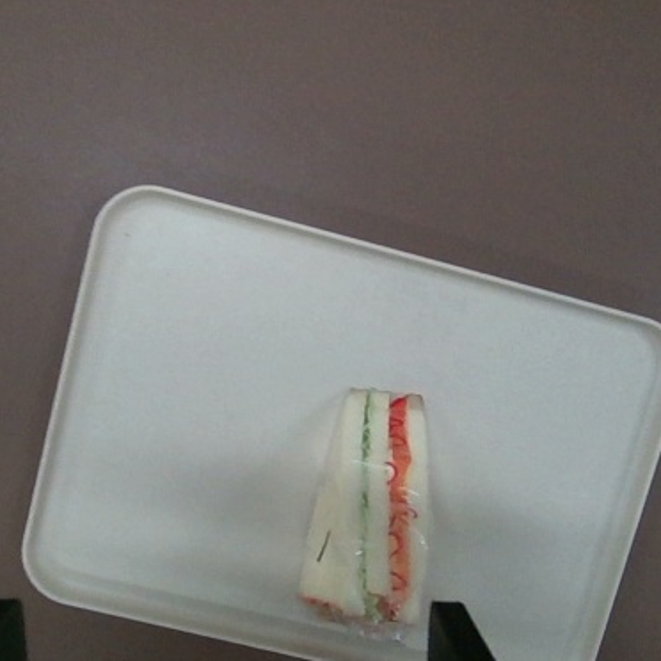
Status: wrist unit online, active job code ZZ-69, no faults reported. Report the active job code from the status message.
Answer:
The active job code is ZZ-69.
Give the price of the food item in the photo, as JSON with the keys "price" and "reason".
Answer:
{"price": null, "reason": "The photo can't show what it cost, and no price is readable."}
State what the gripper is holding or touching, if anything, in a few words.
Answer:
Nothing visible
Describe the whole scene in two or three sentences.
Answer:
A pale, rounded-corner tray sits at an angle on a plain brownish surface. On it is a sandwich in clear wrapping, with white bread and green and red layers showing. Dark gripper tips are visible at the bottom edge of the photo.
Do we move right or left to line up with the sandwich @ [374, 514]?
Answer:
Right
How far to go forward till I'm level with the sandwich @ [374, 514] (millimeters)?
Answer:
203 mm
